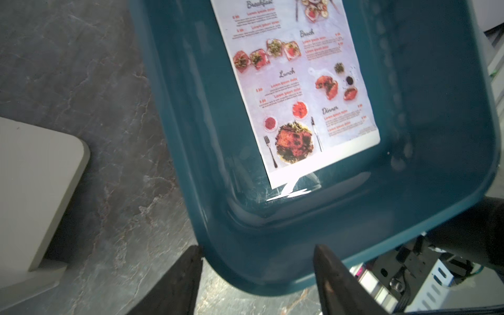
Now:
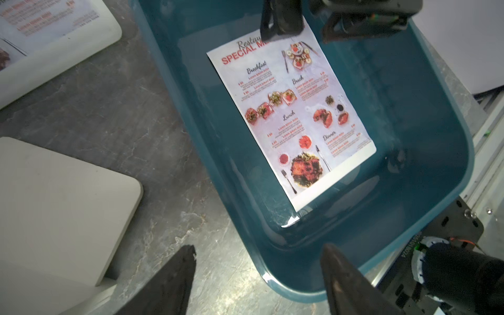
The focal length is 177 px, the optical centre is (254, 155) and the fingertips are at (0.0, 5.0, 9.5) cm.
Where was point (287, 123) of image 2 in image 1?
[283, 82]
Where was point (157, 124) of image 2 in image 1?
[100, 65]
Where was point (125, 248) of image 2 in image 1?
[75, 224]
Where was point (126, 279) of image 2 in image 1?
[81, 260]
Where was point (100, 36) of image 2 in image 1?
out of view
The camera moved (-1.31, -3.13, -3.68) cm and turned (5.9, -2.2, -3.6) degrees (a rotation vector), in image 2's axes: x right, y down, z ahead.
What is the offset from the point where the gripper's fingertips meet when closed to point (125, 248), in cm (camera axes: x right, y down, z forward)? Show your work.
Same point in image 1: (75, 224)
Lens distortion: small
With the camera's turn undone = (75, 224) rotated by (-5.9, 2.2, 3.6) degrees = (77, 231)
Disparity in x = 77 - 125 = -48 px
Pixels from centre = 77 - 254 = -177 px
Depth = (focal length * move right - pixels from centre * move ahead) / disparity = (177 * (-1.31) - (-177) * (-3.68)) / (-48) = (-231.87 - 651.36) / (-48) = -883.23 / (-48) = 18.4 cm
Right of the camera: about -13.4 cm
Down from the camera: about 9.1 cm
From the fingertips = (right, down, depth) - fingertips = (-13.4, 9.1, 18.4) - (0.0, 5.0, 9.5) = (-13.4, 4.1, 8.9) cm
Between the fingers? no
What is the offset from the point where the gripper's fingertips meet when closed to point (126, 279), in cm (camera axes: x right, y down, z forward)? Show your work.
Same point in image 1: (81, 260)
Lens distortion: small
With the camera's turn undone = (81, 260) rotated by (-5.9, 2.2, 3.6) degrees = (76, 270)
Disparity in x = 76 - 126 = -50 px
Pixels from centre = 76 - 254 = -178 px
Depth = (focal length * move right - pixels from centre * move ahead) / disparity = (177 * (-1.31) - (-178) * (-3.68)) / (-50) = (-231.87 - 655.04) / (-50) = -886.91 / (-50) = 17.7 cm
Right of the camera: about -12.8 cm
Down from the camera: about 11.7 cm
From the fingertips = (right, down, depth) - fingertips = (-12.8, 11.7, 17.7) - (0.0, 5.0, 9.5) = (-12.8, 6.7, 8.2) cm
Between the fingers? no
